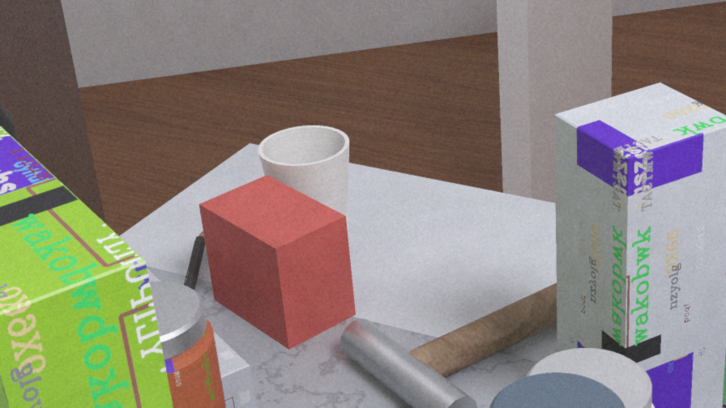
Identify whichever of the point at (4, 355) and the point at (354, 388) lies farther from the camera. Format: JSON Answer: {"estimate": "point at (354, 388)"}
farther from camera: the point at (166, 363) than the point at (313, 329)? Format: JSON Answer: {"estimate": false}
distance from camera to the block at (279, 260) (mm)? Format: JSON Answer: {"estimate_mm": 835}
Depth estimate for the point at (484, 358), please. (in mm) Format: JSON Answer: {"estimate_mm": 832}
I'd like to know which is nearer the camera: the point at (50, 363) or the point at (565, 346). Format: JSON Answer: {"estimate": "point at (50, 363)"}
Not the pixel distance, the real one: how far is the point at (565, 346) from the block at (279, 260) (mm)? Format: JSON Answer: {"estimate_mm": 196}
